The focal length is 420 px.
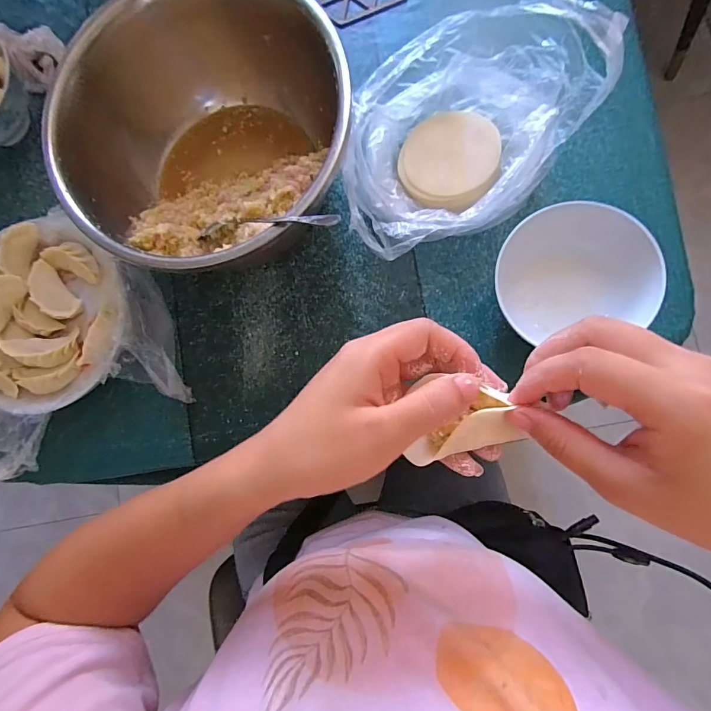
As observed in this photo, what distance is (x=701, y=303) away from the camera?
48.55 inches

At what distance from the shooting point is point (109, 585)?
21.5cm

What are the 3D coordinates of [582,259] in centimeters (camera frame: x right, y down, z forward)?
(19.0, -7.9, 36.8)

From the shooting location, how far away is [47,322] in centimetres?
42.0

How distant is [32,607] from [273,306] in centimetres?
30.0

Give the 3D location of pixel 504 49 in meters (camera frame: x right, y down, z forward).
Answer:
(0.128, -0.263, 0.387)

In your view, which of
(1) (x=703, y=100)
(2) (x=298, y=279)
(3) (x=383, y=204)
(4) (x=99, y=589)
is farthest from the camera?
(1) (x=703, y=100)

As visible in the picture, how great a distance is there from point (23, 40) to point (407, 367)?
58.8 centimetres

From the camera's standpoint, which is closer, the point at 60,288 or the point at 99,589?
the point at 99,589

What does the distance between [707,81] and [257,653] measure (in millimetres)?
1603

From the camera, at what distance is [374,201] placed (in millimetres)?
387

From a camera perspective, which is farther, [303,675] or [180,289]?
[180,289]

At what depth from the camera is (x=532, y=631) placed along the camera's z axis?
218mm

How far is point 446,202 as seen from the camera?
1.316 feet

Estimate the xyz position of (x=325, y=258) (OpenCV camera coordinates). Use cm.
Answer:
(-3.2, -9.6, 43.0)

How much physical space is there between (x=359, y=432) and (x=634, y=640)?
1.203m

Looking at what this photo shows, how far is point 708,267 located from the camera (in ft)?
3.984

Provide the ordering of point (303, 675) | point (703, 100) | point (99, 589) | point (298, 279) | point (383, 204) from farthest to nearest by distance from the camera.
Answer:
point (703, 100) > point (298, 279) > point (383, 204) > point (99, 589) > point (303, 675)

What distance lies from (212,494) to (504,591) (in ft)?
0.576

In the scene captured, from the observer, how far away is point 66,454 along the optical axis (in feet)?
1.343

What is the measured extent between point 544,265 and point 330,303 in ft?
0.650

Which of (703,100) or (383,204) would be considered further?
(703,100)

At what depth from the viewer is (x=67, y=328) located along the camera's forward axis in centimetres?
43.2
